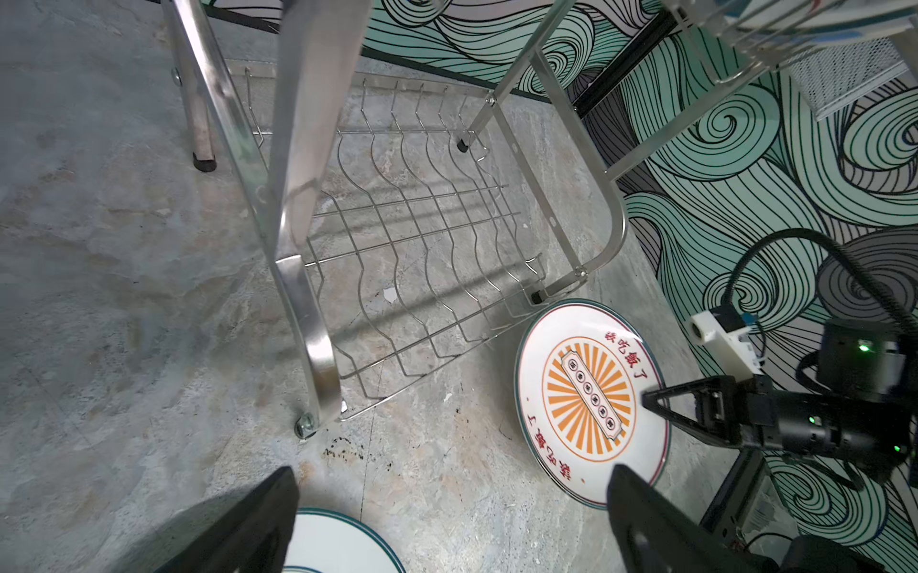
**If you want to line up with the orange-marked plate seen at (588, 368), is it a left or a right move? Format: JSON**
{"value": "right"}

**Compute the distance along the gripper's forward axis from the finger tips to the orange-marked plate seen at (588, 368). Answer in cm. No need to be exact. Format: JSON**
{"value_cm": 25}

